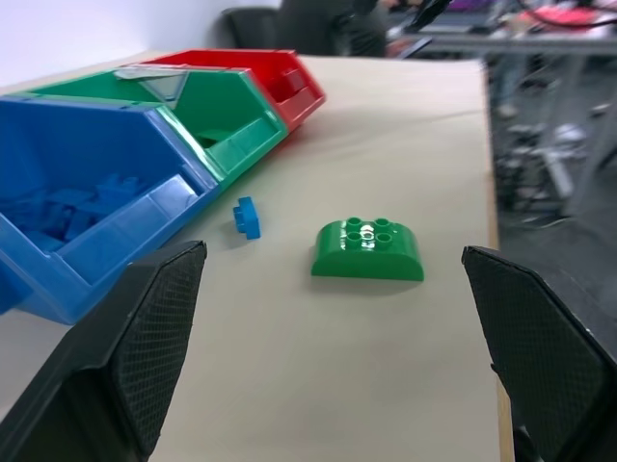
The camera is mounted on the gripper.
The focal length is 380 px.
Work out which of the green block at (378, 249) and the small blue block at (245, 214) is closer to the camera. the green block
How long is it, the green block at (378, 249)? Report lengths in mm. ~58 millimeters
